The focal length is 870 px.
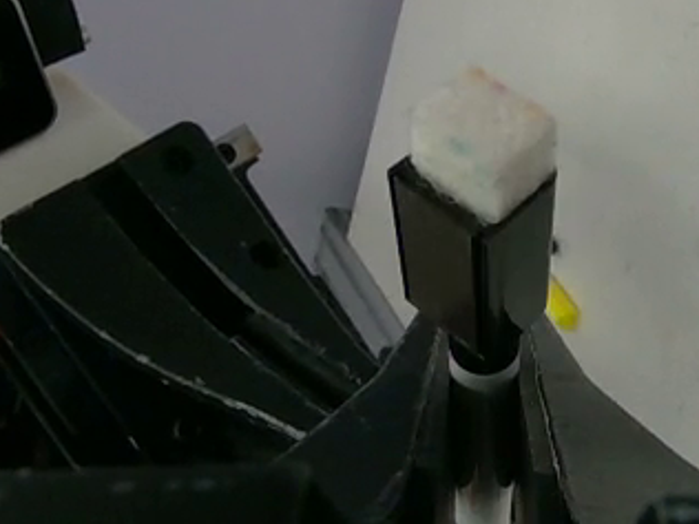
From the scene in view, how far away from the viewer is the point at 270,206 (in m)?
0.762

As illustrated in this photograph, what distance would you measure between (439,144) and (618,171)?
33.1 cm

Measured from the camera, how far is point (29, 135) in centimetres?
22.5

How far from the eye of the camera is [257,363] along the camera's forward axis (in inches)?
7.15

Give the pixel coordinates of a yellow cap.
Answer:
(560, 308)

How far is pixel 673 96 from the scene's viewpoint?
1.163 feet

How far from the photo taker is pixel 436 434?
3.93 inches

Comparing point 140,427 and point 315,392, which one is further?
point 140,427

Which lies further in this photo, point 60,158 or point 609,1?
point 609,1

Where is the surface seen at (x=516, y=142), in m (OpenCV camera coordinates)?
(0.016, -0.011, 0.080)

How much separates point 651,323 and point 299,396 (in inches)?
9.11

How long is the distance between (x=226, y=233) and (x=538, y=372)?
0.351 ft

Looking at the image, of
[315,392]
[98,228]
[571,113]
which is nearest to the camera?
[315,392]

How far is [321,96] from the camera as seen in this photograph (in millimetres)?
727

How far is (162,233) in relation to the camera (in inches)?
8.12

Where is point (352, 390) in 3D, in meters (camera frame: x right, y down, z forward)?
(0.001, 0.025, 0.176)

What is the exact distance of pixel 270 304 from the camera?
0.631 feet

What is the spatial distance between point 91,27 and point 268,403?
550 mm

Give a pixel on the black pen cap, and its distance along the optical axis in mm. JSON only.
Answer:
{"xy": [476, 235], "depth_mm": 83}
